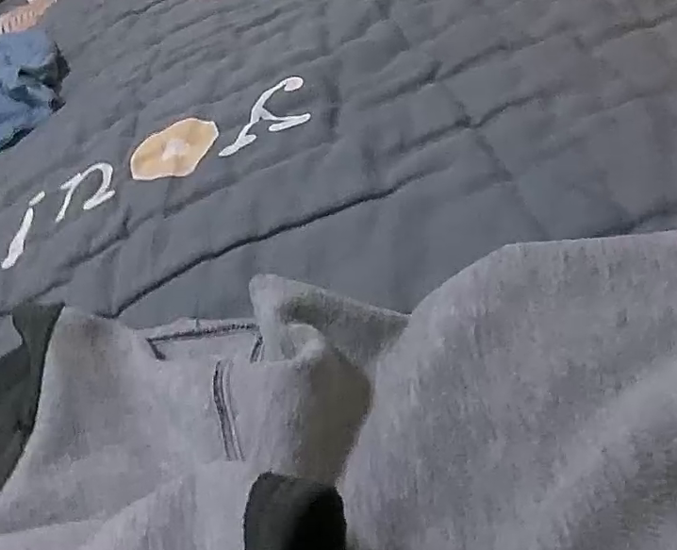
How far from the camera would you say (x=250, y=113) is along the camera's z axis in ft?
1.338

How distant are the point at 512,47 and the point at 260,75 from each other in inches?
6.63

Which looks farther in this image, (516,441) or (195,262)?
(195,262)

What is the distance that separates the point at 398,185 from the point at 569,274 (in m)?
0.114

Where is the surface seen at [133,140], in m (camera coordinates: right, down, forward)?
(-0.132, -0.093, 0.447)

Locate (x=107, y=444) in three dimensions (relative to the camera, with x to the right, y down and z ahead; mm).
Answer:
(-79, 56, 224)

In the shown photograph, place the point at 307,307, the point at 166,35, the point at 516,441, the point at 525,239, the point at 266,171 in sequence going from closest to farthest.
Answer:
the point at 516,441, the point at 307,307, the point at 525,239, the point at 266,171, the point at 166,35

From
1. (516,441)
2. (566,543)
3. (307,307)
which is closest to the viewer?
(566,543)

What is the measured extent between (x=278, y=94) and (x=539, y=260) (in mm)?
246

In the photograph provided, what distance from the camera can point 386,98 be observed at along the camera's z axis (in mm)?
366

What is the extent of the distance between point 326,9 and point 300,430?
409 mm

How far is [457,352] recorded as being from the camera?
199 millimetres

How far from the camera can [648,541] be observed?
151 mm

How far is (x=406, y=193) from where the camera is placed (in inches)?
11.64

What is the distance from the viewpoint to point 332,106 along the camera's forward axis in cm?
37.9

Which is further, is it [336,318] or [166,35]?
[166,35]

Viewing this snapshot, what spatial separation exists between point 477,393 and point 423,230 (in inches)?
3.72

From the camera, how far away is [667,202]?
0.772ft

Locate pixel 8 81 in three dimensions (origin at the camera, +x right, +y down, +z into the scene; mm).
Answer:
(-298, -193, 589)

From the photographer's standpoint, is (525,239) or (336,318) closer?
(336,318)

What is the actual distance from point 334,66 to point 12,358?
25.2 centimetres

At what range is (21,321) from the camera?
27.3cm

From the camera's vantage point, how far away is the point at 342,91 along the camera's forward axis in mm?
389
